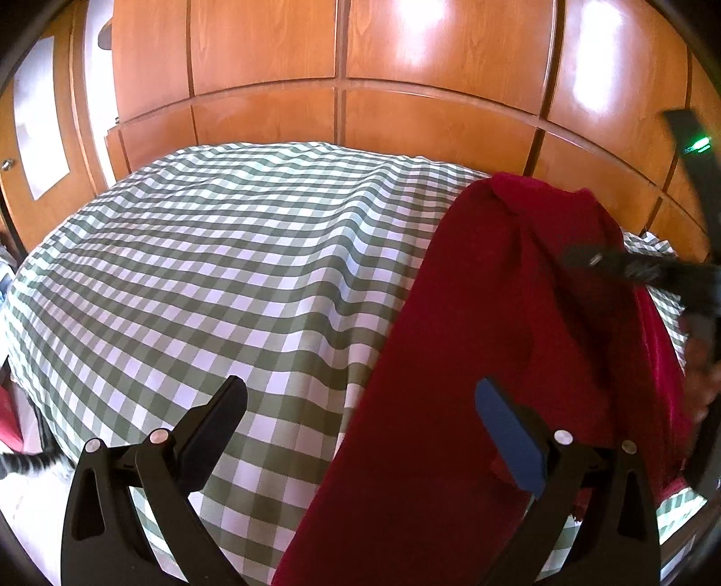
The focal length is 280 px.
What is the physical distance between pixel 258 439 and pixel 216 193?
349mm

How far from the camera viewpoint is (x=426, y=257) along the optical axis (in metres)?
0.239

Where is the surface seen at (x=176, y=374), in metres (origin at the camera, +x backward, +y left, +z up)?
(-0.153, 0.122, -0.048)

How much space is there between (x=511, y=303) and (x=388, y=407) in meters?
0.132

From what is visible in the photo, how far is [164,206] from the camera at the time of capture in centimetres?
32.4

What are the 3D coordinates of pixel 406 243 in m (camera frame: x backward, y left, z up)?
(-0.263, -0.047, 0.058)

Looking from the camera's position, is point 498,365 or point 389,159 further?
point 389,159

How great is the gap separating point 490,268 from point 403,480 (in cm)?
18.9

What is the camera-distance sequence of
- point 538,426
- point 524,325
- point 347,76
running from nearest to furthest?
point 538,426 < point 524,325 < point 347,76

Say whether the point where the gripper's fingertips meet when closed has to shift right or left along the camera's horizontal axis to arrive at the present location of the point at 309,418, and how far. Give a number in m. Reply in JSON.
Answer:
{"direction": "left", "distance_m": 0.026}

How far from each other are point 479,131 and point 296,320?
50.9 cm

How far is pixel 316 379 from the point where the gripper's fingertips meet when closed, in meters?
0.039

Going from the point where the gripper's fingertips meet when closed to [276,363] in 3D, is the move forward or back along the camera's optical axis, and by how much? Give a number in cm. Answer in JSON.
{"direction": "forward", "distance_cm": 3.9}

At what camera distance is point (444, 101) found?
0.409m

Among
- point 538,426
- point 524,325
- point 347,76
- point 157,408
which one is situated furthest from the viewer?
point 347,76

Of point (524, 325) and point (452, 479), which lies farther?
point (524, 325)

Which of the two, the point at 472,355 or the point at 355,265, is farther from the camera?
the point at 355,265

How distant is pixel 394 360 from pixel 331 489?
8.3 cm

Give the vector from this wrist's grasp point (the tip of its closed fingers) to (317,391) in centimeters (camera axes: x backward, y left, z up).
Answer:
(-2.4, 2.3, -1.6)

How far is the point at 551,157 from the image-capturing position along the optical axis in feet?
1.331

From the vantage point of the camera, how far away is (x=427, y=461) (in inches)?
4.75

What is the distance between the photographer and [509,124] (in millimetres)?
397

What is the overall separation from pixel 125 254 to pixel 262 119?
453mm

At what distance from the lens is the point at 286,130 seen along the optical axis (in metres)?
0.524

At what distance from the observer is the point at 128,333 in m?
0.170

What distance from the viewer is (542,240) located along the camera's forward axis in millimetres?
223

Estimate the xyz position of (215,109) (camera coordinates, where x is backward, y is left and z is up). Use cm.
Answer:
(-49.6, 35.5, 48.1)
